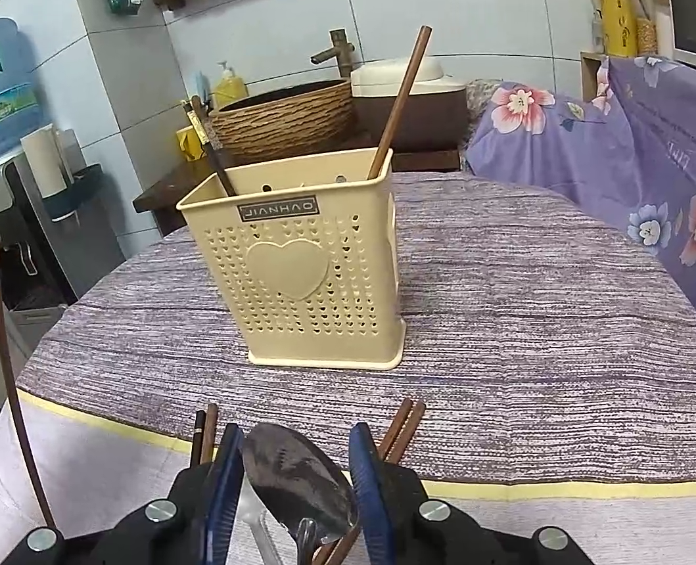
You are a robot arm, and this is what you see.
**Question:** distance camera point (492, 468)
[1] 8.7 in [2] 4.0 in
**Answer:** 1

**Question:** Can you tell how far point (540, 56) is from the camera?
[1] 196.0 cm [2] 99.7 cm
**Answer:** 2

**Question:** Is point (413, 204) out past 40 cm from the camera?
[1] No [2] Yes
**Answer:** 2

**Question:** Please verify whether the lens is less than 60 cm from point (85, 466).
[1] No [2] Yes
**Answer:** 2

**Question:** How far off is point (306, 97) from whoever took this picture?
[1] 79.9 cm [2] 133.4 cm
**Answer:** 1

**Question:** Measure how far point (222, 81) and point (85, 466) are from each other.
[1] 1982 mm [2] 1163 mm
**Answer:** 2

